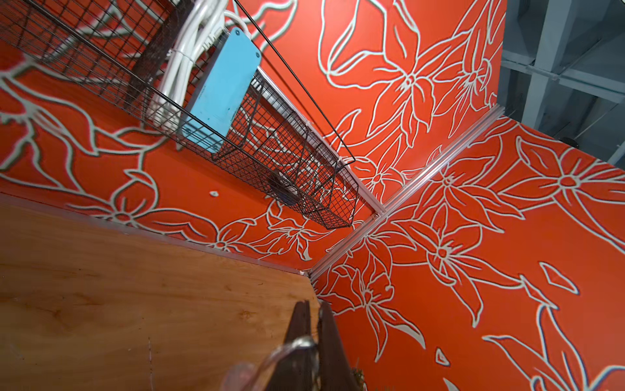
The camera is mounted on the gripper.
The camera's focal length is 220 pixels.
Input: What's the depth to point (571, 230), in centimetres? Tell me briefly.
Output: Close to 59.1 centimeters.
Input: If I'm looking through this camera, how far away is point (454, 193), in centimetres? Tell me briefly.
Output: It's 78.8 centimeters away.
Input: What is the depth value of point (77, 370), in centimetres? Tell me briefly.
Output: 27.4 centimeters.
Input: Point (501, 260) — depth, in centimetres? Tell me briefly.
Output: Approximately 64.8 centimeters.
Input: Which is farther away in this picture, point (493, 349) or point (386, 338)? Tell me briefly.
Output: My answer is point (386, 338).
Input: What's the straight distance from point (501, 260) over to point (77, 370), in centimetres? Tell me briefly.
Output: Estimated: 92.6 centimeters.
